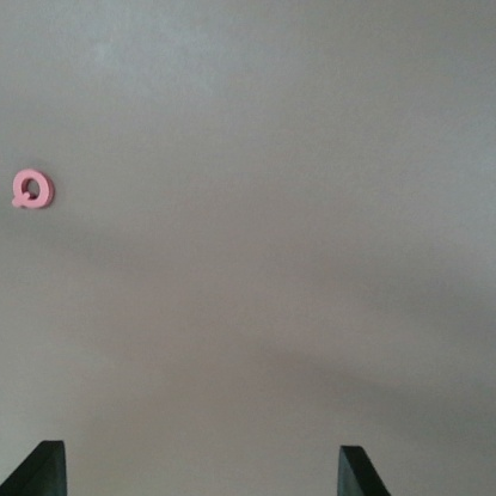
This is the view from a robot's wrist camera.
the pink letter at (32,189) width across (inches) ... 1.4
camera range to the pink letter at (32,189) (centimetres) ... 39.7
